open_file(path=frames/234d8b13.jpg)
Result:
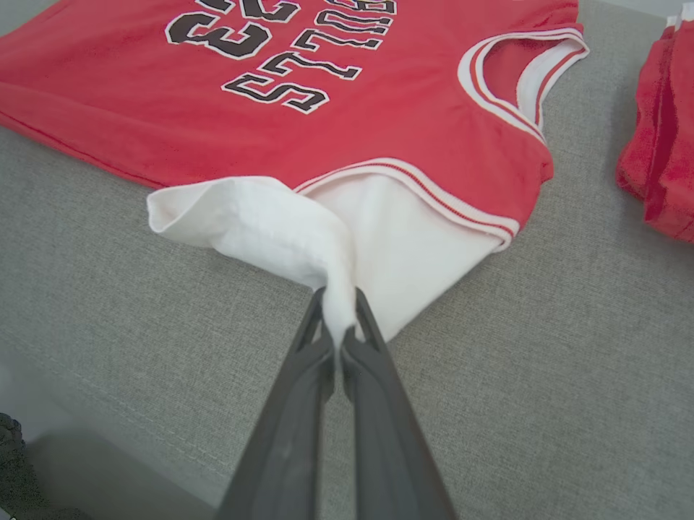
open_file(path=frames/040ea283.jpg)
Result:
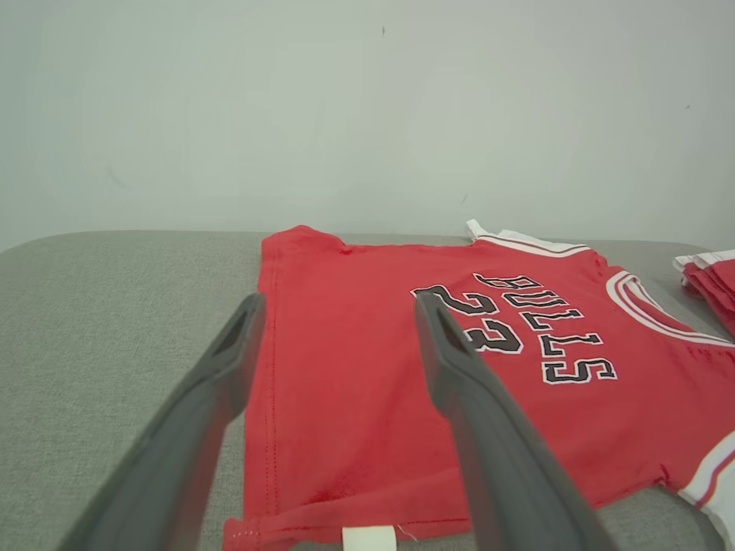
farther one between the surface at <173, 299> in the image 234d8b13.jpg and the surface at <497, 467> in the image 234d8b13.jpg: the surface at <173, 299> in the image 234d8b13.jpg
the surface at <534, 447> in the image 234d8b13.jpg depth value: 14.2 centimetres
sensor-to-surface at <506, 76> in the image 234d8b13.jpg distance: 22.4 centimetres
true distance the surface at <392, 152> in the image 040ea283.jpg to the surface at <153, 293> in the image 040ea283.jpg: 42.3 centimetres
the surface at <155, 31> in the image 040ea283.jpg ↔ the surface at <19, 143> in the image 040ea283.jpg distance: 26.2 centimetres
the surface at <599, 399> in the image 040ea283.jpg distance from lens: 28.3 centimetres
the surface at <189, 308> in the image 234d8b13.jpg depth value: 17.6 centimetres
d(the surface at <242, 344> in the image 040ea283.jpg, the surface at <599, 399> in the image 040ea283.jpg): 28.7 centimetres
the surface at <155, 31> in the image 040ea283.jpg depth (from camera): 45.4 centimetres
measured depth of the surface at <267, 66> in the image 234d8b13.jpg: 23.5 centimetres
